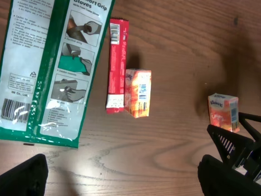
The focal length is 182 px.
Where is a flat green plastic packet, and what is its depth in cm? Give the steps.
Pixel: (39, 67)
Edges: (1, 59), (93, 77)
Apparent size = √((93 − 1)² + (77 − 59)²) = 94 px
Actual size ≈ 13.3 cm
Depth = focal length × actual size / apparent size = 182 × 13.3 / 94 = 25.8 cm
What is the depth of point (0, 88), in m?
0.257
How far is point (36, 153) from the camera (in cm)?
30.3
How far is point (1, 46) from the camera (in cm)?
25.7
